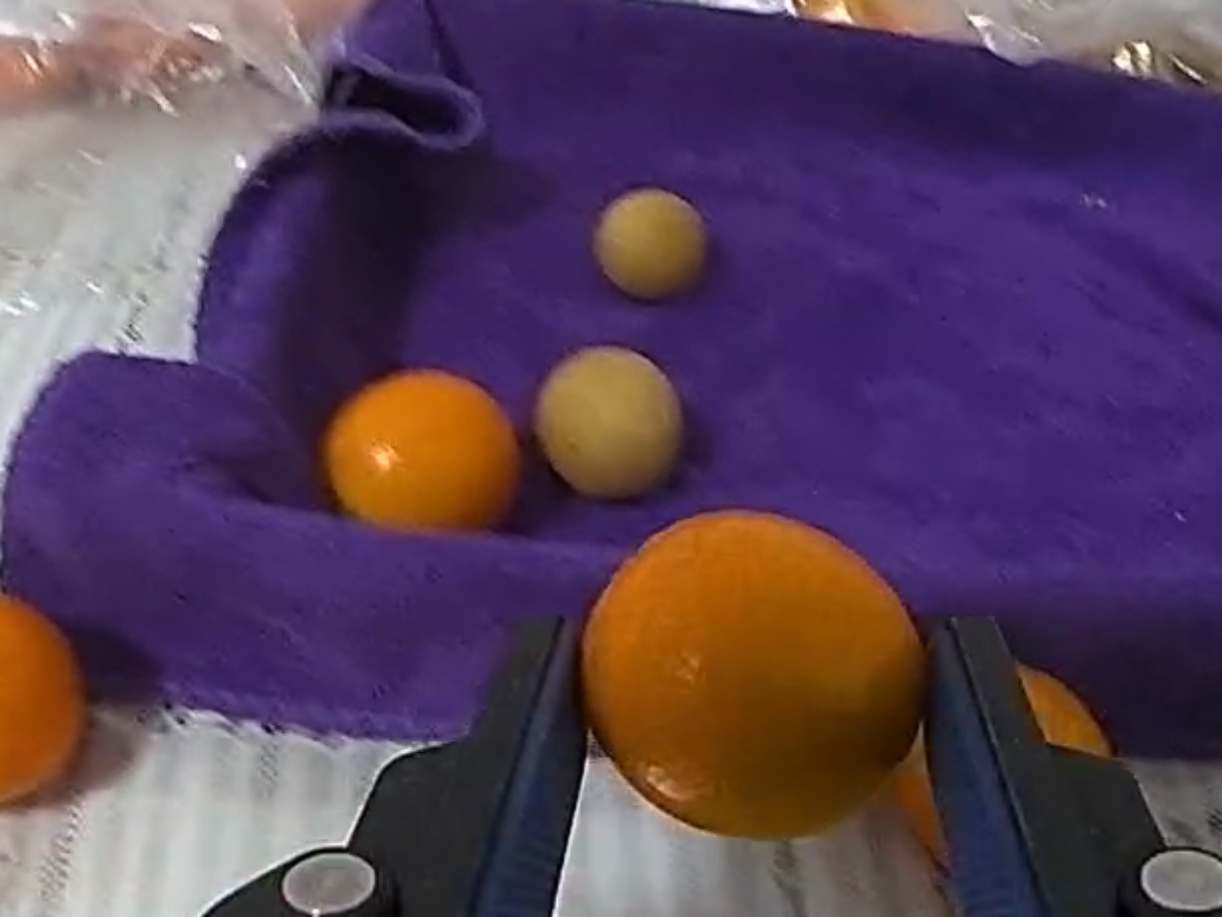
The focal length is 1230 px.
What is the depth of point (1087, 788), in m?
0.086
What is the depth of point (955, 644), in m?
0.107
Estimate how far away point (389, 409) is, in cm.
19.4
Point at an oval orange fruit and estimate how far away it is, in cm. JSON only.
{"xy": [423, 453], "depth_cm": 19.1}
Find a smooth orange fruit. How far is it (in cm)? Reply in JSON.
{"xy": [754, 678], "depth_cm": 10.5}
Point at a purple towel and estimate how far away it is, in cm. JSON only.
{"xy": [987, 327], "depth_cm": 29.2}
